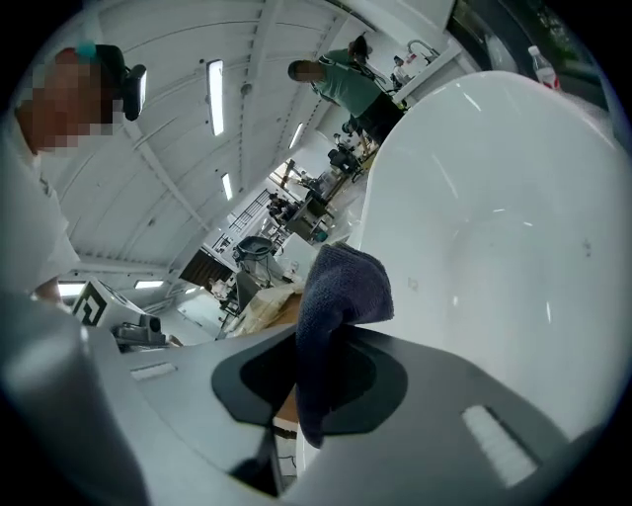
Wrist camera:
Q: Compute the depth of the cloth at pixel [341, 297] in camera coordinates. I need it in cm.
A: About 8.3 centimetres.
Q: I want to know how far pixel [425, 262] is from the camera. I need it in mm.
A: About 505 millimetres.
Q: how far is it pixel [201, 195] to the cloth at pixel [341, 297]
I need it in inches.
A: About 173.2 inches.
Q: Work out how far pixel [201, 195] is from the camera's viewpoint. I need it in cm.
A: About 309.8 centimetres.
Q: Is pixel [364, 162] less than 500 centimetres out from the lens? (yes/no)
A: Yes.
